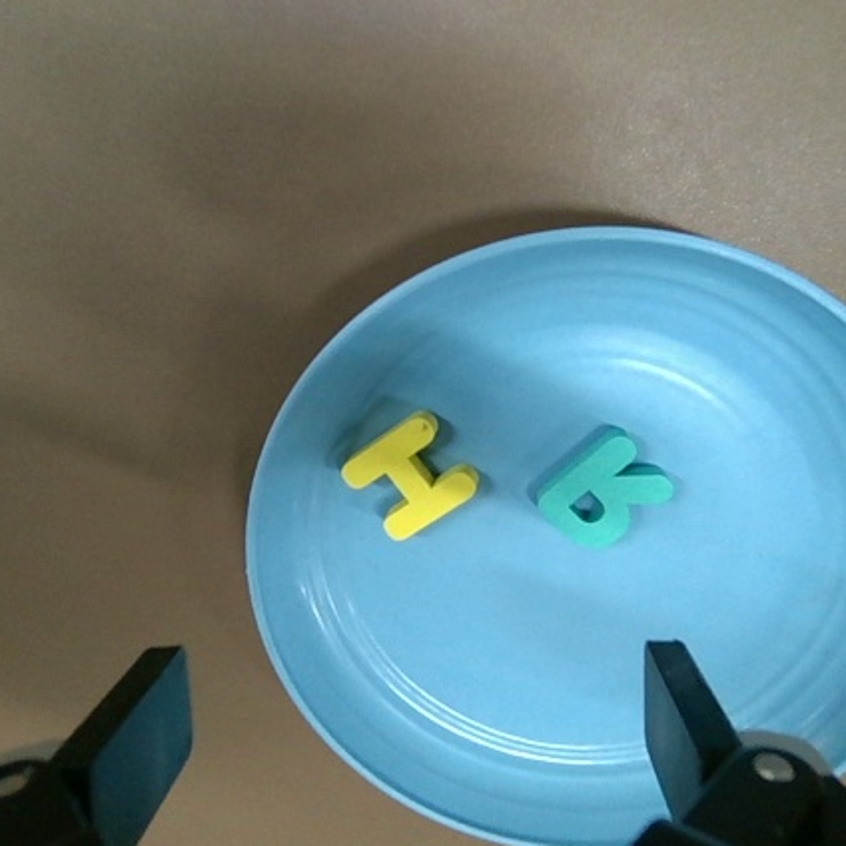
The lateral offset of the blue plate at pixel column 461, row 657 from the gripper fingertips is 0.4 inches to the right.
For the fingertips to be even with the blue plate at pixel column 461, row 657, the arm must advance 3.1 inches.
